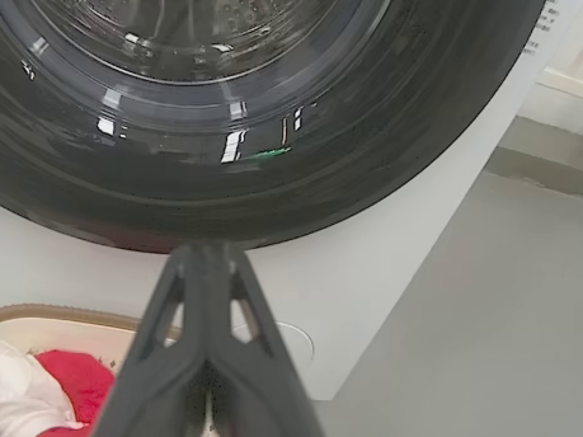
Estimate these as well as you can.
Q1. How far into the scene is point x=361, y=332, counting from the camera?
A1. Depth: 67.4 centimetres.

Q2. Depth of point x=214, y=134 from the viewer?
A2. About 51.1 centimetres from the camera.

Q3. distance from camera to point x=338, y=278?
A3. 62.2 centimetres or so.

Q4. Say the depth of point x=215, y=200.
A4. I'd say 50.1 centimetres.

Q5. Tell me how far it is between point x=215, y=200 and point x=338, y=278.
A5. My estimate is 17.8 centimetres.

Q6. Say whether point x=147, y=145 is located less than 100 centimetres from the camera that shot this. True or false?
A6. True

